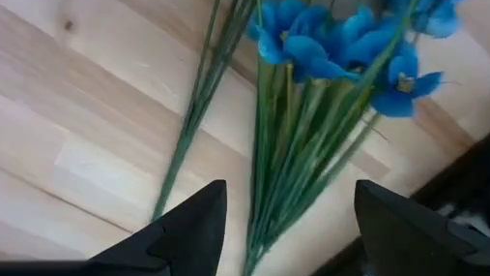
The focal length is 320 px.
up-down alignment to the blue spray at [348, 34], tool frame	5.2 cm up
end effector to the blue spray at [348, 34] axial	1.9 cm
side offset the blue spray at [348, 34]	1.7 cm to the right
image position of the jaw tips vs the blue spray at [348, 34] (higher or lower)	lower
